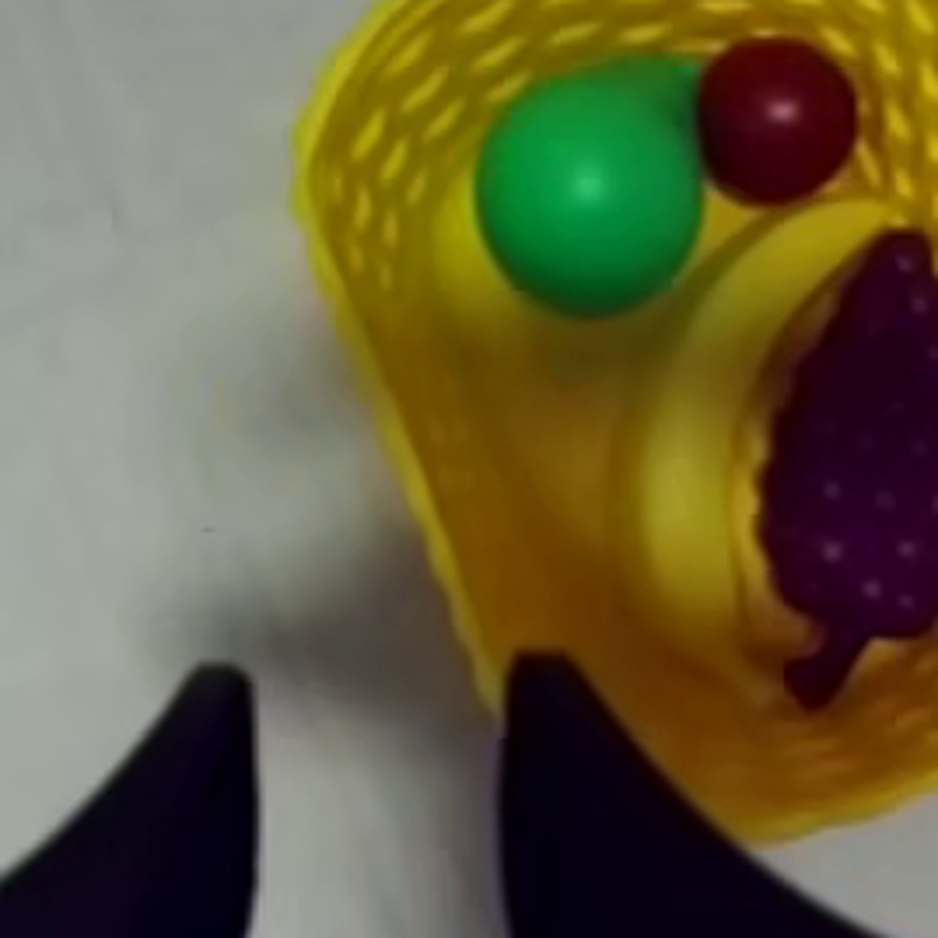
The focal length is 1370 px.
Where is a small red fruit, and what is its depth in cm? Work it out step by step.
Pixel: (771, 99)
Edges: (777, 40), (777, 201)
Size in pixels = 201 − 40 = 161 px
True size ≈ 4.5 cm
Distance = focal length × true size / size in pixels = 1370 × 4.5 / 161 = 38.3 cm
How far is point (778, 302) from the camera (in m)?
0.370
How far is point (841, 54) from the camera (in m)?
0.368
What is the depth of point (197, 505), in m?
0.401
